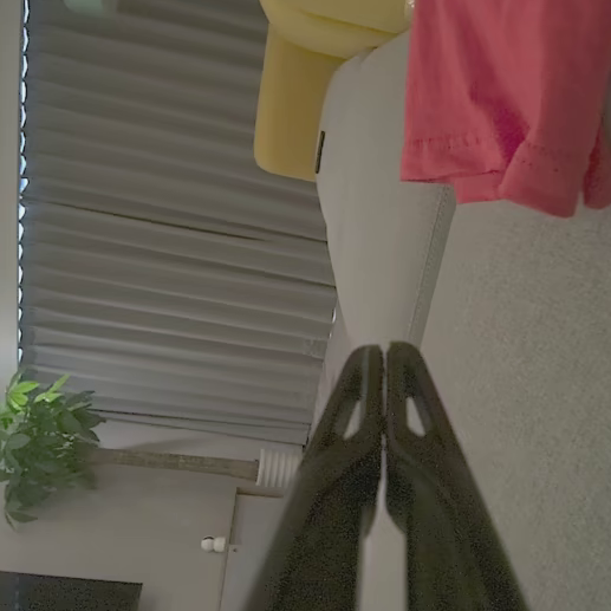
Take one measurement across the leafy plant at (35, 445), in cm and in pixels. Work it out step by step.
True span: about 75.9 cm
Edges: (27, 522), (42, 387)
Span in pixels = sqrt((42 - 27)^2 + (522 - 387)^2) = 136 px
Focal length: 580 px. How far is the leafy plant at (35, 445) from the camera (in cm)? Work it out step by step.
Depth = focal length * true span / span in pixels = 580 * 75.9 / 136 = 323.7 cm
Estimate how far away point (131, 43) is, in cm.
336.3
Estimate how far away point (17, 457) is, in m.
3.154
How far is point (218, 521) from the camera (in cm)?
348.2
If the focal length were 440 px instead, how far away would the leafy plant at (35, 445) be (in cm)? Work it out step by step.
Depth = focal length * true span / span in pixels = 440 * 75.9 / 136 = 245.6 cm
